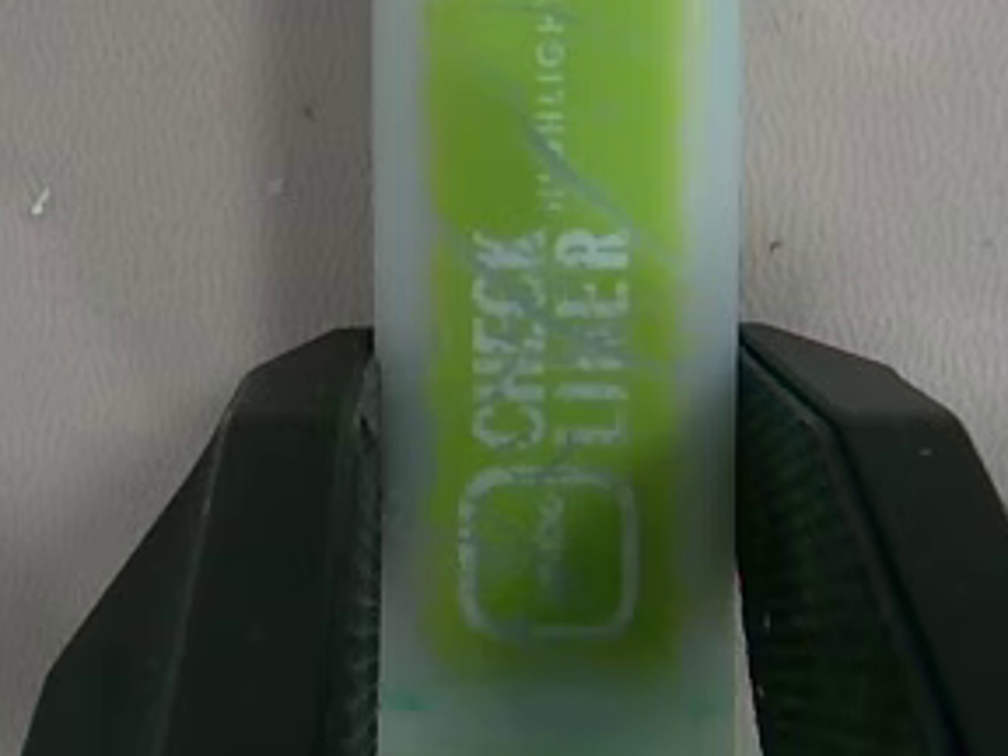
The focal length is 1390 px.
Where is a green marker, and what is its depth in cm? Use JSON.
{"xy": [561, 439], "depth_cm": 9.2}
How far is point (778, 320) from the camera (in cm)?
9.2
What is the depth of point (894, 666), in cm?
6.7
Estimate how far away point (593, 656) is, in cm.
9.1
